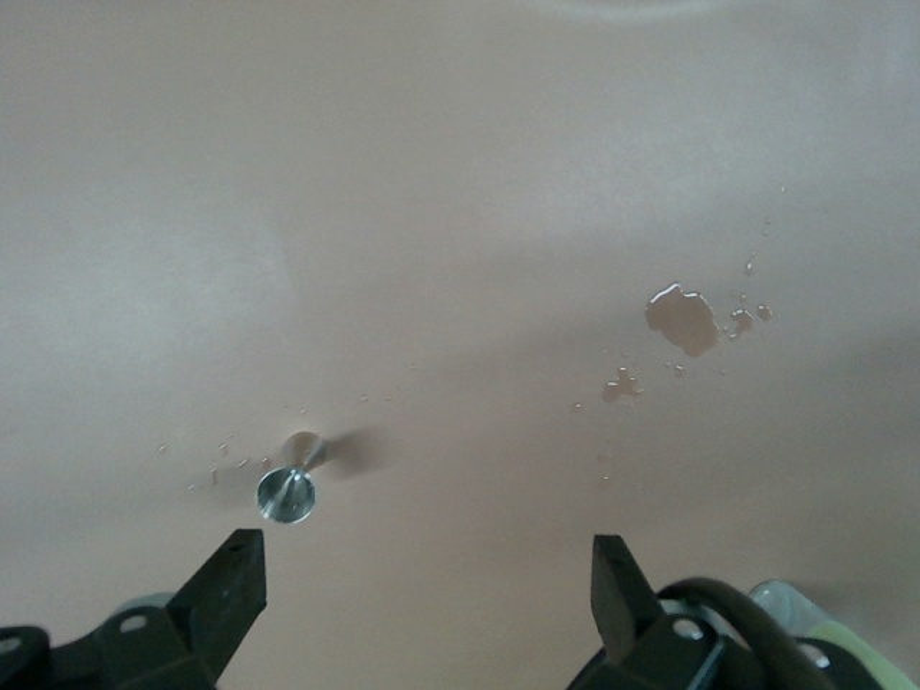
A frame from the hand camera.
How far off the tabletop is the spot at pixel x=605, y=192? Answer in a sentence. Its height is 0 millimetres.
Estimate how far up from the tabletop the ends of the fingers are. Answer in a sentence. The tips are 404 millimetres up.
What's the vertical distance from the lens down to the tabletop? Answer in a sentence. It's 558 millimetres up.
